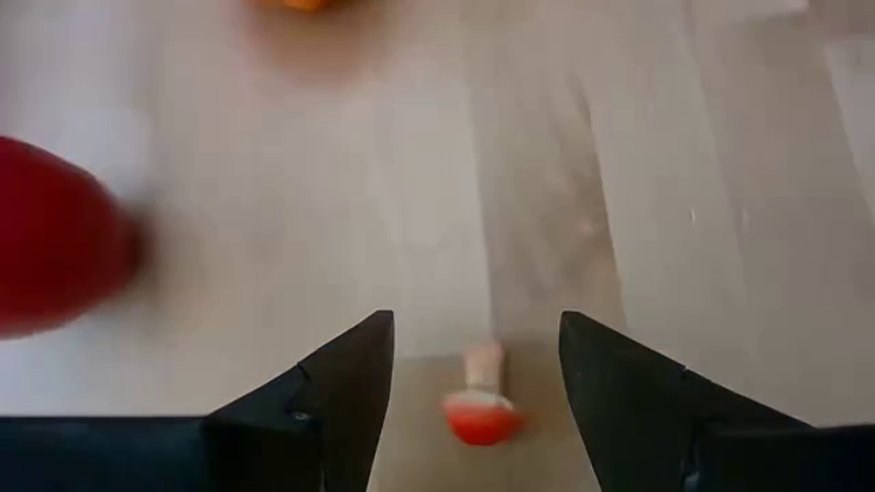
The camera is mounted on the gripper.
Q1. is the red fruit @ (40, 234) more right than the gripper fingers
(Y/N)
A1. N

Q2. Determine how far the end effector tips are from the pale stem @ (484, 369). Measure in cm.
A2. 5.8 centimetres

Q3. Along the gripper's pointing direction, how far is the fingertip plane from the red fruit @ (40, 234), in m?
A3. 0.037 metres

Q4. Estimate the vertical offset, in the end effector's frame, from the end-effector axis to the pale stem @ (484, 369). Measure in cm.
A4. down by 4.1 centimetres

